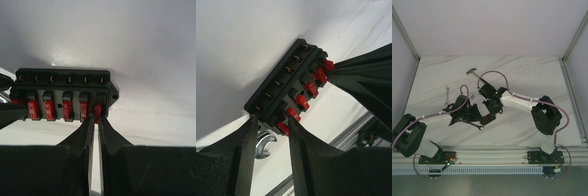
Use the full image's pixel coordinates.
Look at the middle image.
[INFO] the fuse box at pixel 284,88 left-right offset (m): right by 0.017
